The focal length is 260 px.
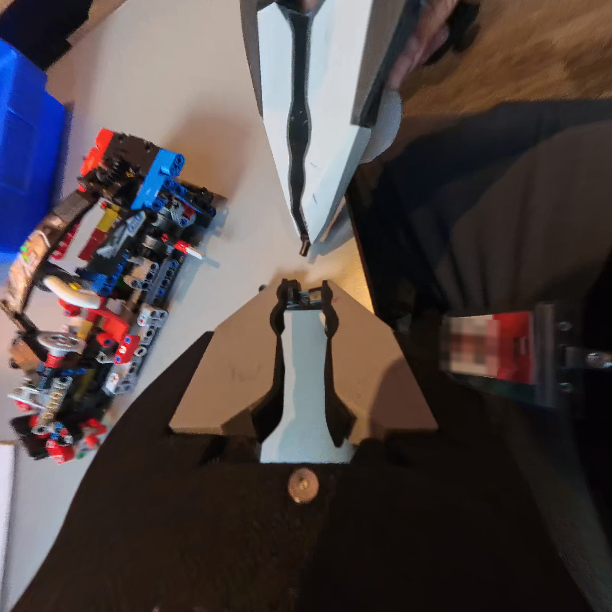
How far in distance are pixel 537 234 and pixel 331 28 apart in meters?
0.15

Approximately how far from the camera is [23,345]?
0.18 metres

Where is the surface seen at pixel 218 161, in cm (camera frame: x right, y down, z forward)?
(-7.2, -11.8, 21.1)

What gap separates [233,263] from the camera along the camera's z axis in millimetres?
192

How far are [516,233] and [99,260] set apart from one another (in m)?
0.25

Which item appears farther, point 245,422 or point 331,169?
point 331,169

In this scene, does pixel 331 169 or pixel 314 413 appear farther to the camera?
pixel 314 413

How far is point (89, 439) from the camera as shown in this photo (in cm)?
19.0

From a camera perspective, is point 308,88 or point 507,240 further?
point 507,240

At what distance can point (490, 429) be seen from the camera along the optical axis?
0.06 m

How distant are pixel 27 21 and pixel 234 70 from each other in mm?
317

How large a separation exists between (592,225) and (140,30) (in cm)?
44.1

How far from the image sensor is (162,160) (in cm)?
16.3

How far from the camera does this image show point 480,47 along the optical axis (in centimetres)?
80.4

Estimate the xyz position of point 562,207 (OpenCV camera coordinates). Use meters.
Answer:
(0.150, -0.057, 0.150)

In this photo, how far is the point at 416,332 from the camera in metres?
0.15

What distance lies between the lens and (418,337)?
150 mm
